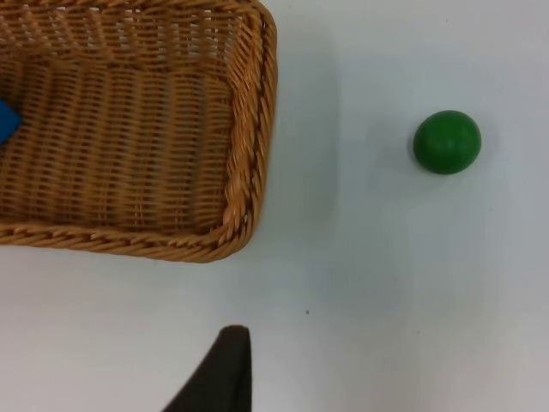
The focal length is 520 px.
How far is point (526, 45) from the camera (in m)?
0.407
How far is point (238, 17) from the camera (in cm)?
35.9
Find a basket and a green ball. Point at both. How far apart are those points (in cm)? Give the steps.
Basket: pixel (135, 156), depth ≈ 37.5 cm
Green ball: pixel (447, 141), depth ≈ 34.3 cm
Gap in the image plane ≈ 21.2 cm
Depth gap = 37.5 − 34.3 = 3.2 cm
Straight-line distance = √(gap in the image plane² + depth gap²) = √(21.2² + 3.2²) = 21.4 cm
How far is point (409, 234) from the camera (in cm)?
36.4
